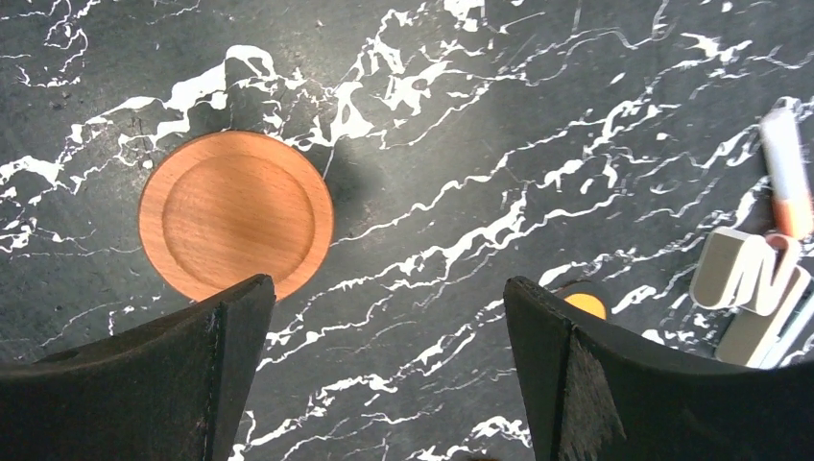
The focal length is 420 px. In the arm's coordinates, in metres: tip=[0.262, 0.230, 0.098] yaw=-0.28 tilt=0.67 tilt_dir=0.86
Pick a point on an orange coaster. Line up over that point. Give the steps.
Orange coaster: at (235, 206)
Spot straight below the gripper: (341, 227)
Offset right in the picture ≈ -0.052 m
Offset up in the picture ≈ 0.017 m
Picture right, in the arm's axes = (cos(yaw), sin(yaw)) = (cos(-0.28), sin(-0.28)) = (0.961, -0.276)
Picture up, in the arm's axes = (-sin(yaw), cos(yaw)) = (0.276, 0.961)
Move = offset right * picture right + offset up * picture up = -0.052 * (0.961, -0.276) + 0.017 * (0.276, 0.961) = (-0.045, 0.031) m
New position = tip + move = (0.262, 0.230) + (-0.045, 0.031) = (0.217, 0.261) m
Length of the move = sqrt((-0.045)^2 + 0.031^2) = 0.055 m
Lined up before the move (within 0.02 m)? 0.055 >= 0.02, so no
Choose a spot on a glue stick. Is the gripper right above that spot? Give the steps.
Glue stick: at (778, 125)
Spot straight below the gripper: (341, 227)
Offset right in the picture ≈ 0.334 m
Offset up in the picture ≈ 0.052 m
Picture right, in the arm's axes = (cos(yaw), sin(yaw)) = (cos(-0.28), sin(-0.28)) = (0.961, -0.276)
Picture up, in the arm's axes = (-sin(yaw), cos(yaw)) = (0.276, 0.961)
Move = offset right * picture right + offset up * picture up = 0.334 * (0.961, -0.276) + 0.052 * (0.276, 0.961) = (0.335, -0.042) m
New position = tip + move = (0.262, 0.230) + (0.335, -0.042) = (0.597, 0.188) m
Length of the move = sqrt(0.335^2 + (-0.042)^2) = 0.338 m
Lined up (within 0.02 m)? 0.338 >= 0.02, so no
